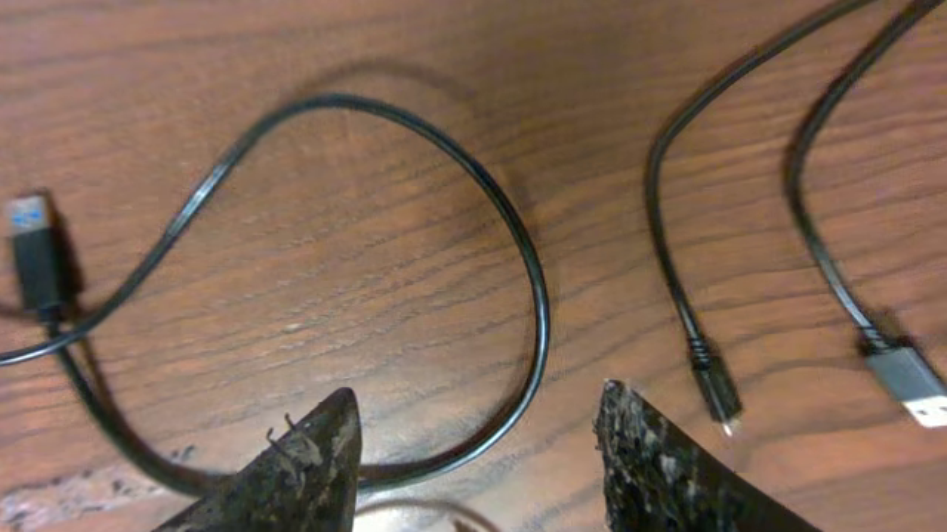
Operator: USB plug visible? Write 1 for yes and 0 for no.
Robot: 1
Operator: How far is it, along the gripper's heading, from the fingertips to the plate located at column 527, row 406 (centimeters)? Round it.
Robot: Not in frame
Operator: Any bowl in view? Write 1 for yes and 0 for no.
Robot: 0
